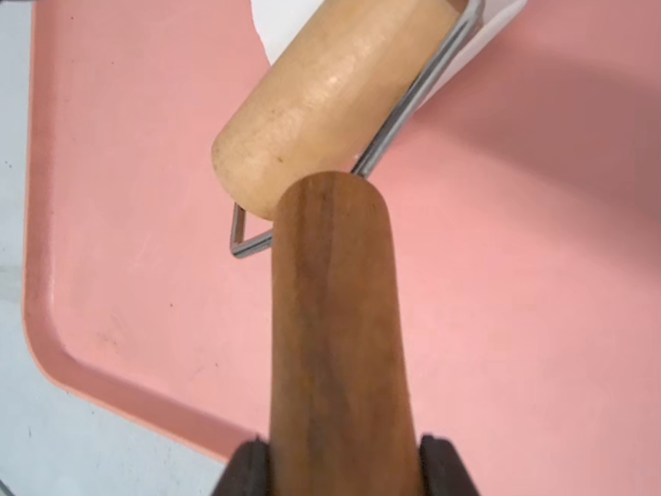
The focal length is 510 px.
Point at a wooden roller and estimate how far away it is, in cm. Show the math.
Position in the image: (315, 109)
Opposite edges: (292, 41), (387, 116)
Size in pixels = sqrt((387 - 292)^2 + (116 - 41)^2) = 121 px
True size ≈ 3.5 cm
Distance = focal length * true size / size in pixels = 510 * 3.5 / 121 = 14.8 cm
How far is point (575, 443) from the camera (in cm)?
16.6
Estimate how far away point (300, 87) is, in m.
0.150
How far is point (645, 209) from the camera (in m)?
0.156
